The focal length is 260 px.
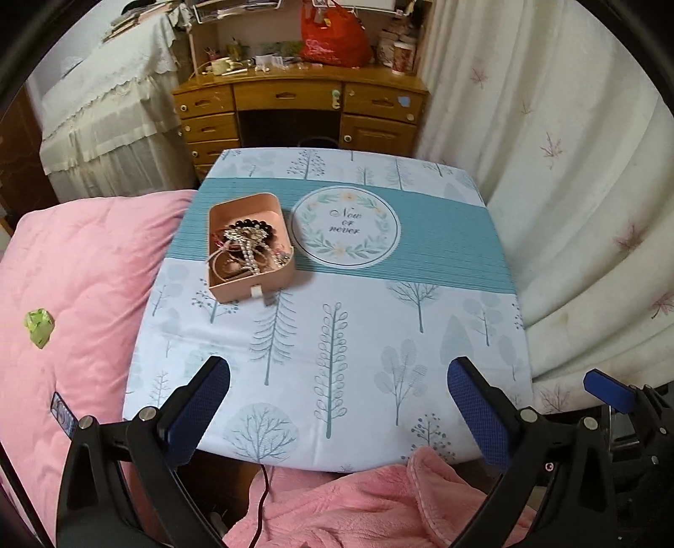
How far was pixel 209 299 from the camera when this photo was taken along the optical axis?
377 millimetres

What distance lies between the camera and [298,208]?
479mm

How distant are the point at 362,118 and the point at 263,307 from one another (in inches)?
38.86

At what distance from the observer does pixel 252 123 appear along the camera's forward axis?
112.4 cm

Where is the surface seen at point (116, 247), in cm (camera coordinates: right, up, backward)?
(-65.6, 11.6, -56.7)

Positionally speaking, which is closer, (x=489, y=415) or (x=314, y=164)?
(x=489, y=415)

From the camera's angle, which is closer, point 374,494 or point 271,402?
point 374,494

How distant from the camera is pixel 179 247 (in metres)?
0.423

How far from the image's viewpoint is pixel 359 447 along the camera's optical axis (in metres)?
0.286

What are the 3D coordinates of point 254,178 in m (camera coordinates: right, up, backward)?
(-0.180, 0.237, -0.522)

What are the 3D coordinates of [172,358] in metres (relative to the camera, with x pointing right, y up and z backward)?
(-0.247, -0.109, -0.326)

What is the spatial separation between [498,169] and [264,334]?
654 mm

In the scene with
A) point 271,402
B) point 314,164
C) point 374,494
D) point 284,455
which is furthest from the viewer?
point 314,164

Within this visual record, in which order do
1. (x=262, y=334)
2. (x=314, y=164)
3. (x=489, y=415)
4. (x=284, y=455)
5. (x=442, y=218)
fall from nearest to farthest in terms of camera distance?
(x=489, y=415), (x=284, y=455), (x=262, y=334), (x=442, y=218), (x=314, y=164)

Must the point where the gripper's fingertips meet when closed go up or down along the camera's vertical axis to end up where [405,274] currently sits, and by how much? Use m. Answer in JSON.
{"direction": "up", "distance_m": 0.054}

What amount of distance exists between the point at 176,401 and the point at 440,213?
542 mm

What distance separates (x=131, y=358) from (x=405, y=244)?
2.123 ft

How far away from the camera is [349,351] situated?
351mm

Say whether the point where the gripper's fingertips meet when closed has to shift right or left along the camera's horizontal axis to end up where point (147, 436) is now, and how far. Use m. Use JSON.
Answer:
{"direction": "left", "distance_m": 0.057}

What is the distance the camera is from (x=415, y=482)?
6.35 inches

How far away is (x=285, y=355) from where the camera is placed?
1.125 ft

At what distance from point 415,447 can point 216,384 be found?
0.300 metres

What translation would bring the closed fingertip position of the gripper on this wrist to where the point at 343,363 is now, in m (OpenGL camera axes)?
(0.011, -0.071, -0.211)

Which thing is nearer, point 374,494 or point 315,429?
point 374,494

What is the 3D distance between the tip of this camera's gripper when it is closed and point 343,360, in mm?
223

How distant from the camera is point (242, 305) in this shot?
1.233ft

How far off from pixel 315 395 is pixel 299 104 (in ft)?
3.671
